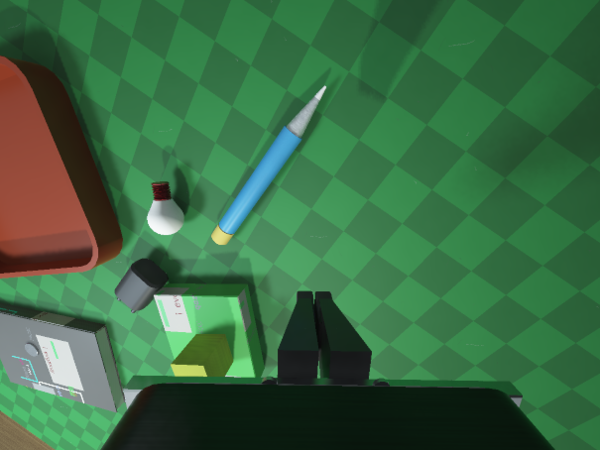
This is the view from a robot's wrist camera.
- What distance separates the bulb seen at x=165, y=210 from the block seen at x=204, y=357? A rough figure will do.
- 5 inches
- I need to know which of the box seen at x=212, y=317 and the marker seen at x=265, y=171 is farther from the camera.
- The box
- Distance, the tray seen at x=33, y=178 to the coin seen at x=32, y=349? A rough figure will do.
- 9 inches
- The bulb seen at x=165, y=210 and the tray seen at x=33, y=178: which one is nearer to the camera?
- The bulb
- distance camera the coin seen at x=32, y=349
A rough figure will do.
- 13 inches
